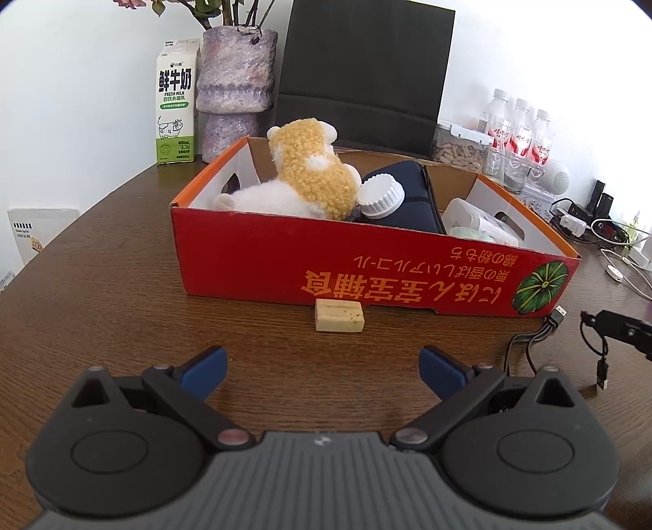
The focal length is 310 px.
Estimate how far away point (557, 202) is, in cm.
54.0
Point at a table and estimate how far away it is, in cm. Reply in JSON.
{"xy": [102, 285], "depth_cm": 20.3}
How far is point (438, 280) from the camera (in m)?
0.203
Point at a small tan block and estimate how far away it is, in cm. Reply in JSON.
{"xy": [339, 315], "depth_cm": 19.8}
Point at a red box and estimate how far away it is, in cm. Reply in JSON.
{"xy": [367, 261], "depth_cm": 19.2}
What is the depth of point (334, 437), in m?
0.059
